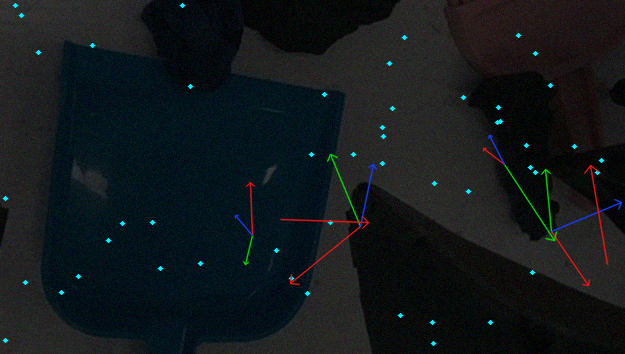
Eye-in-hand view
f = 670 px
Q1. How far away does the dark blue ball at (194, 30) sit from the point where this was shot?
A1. Approx. 25.3 cm.

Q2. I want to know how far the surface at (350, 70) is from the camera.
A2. Approx. 31.1 cm.

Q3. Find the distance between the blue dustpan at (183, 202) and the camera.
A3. Approx. 28.6 cm.

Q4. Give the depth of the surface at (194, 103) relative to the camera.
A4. Approx. 27.8 cm.

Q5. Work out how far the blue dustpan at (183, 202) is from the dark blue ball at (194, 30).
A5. Approx. 7.6 cm.

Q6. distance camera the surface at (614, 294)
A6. Approx. 42.2 cm.

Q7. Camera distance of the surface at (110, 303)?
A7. Approx. 27.6 cm.

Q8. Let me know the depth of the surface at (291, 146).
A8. Approx. 30.3 cm.

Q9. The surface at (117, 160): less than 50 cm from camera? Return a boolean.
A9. True

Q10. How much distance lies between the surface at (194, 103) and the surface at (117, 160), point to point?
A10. Approx. 4.0 cm.

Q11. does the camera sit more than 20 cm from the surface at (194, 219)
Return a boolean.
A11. True

